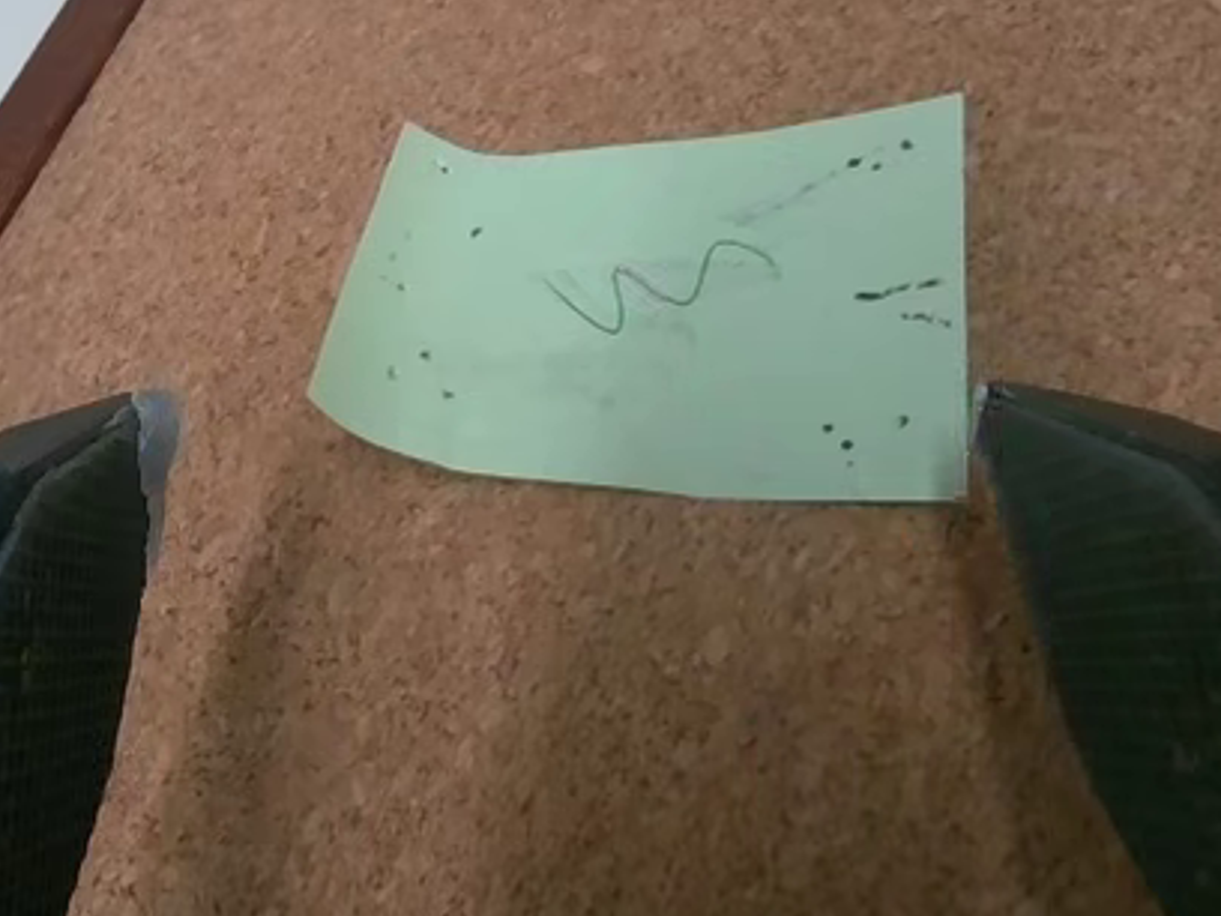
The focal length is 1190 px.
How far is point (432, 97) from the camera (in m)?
0.18
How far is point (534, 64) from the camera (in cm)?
17.6
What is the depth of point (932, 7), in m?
0.15
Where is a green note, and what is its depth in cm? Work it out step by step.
Position in the image: (725, 312)
Endpoints: (337, 311), (963, 298)
Size in pixels = √((963 - 337)² + (311 - 298)²) = 626 px
Real size ≈ 7.8 cm
Distance from the camera = focal length · real size / size in pixels = 1190 · 7.8 / 626 = 14.8 cm
